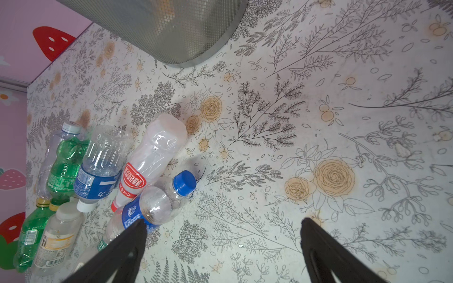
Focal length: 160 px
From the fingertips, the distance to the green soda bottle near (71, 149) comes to 40.2 centimetres.
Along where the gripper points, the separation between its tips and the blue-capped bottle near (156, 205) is 9.7 centimetres.
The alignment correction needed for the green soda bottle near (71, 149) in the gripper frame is 31.8 centimetres to the left and 8.4 centimetres down.
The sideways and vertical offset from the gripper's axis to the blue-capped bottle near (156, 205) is 9.2 centimetres to the left and 9.1 centimetres down.
